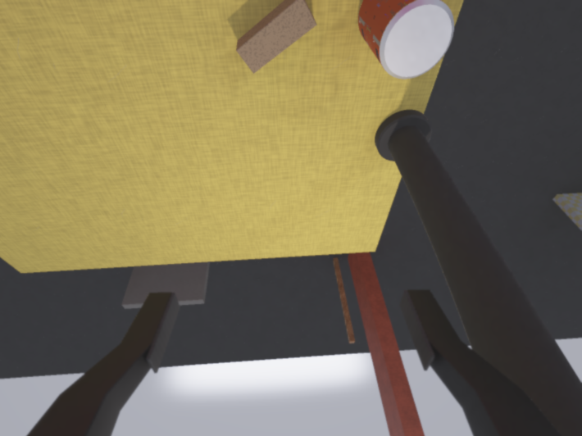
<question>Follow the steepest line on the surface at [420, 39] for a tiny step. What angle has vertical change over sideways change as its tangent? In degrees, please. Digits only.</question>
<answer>0</answer>
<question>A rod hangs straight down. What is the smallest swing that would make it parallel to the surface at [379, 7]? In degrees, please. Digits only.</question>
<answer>0</answer>
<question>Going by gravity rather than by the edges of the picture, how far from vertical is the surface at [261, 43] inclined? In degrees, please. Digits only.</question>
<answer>90</answer>
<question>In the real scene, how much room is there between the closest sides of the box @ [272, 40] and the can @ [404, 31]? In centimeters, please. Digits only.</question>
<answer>6</answer>
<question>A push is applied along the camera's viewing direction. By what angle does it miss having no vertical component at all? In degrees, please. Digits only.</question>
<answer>42</answer>
